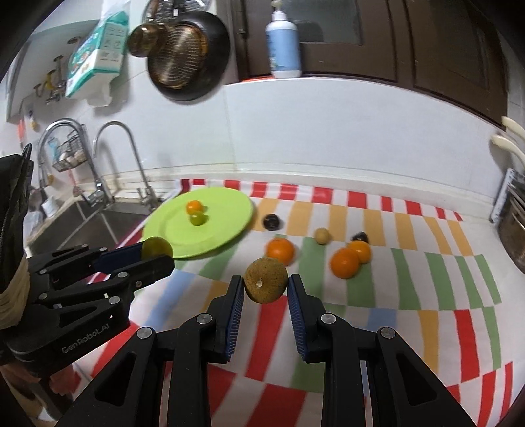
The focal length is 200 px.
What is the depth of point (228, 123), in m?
0.393
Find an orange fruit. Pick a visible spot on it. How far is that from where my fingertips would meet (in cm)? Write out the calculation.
Where the fingertips would meet: pixel (267, 281), depth ≈ 12.9 cm
Orange fruit: pixel (345, 260), depth ≈ 23.4 cm
Forward = object depth - fingertip depth = 23.4 - 12.9 = 10.5 cm
Right of the fingertips ≈ 9.7 cm
Down from the fingertips ≈ 0.6 cm
Total distance = sqrt(forward^2 + right^2 + down^2) = sqrt(10.5^2 + 9.7^2 + 0.6^2) = 14.3 cm
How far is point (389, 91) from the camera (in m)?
0.259
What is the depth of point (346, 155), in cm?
37.0
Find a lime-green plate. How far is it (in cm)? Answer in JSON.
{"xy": [228, 209], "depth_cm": 39.1}
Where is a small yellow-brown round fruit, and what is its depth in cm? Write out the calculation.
Location: (266, 275)
Edge pixels: (262, 257), (270, 302)
Apparent size = sqrt((270 - 262)^2 + (302 - 257)^2) = 46 px
Actual size ≈ 2.6 cm
Distance = focal length * actual size / apparent size = 200 * 2.6 / 46 = 11.3 cm
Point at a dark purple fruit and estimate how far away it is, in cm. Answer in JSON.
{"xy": [270, 221], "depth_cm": 33.0}
